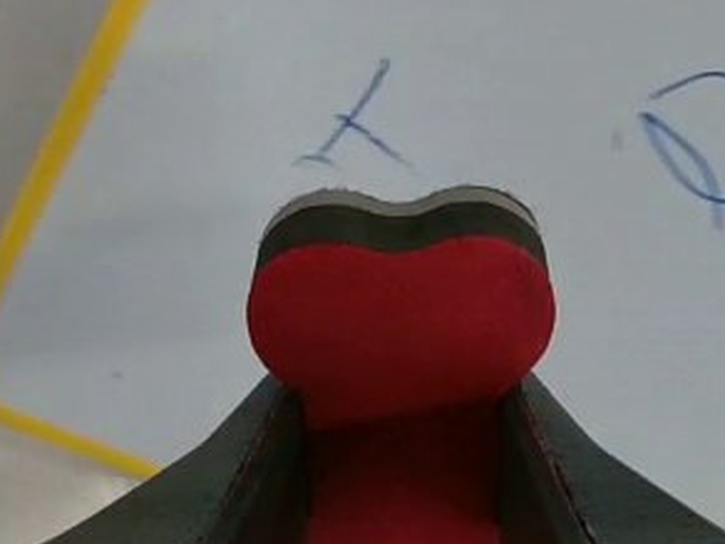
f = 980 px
Report the depth value at the eraser at (405, 314). Reply in plain English.
The camera is 122 millimetres from the eraser at (405, 314).

Of the point at (85, 453) and the point at (577, 68), which sits deeper in the scene? Reply in plain English.
That's the point at (85, 453).

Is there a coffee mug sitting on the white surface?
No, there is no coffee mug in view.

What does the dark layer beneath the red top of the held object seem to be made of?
It seems to be made of foam or a similar soft material.

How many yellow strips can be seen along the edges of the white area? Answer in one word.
Two

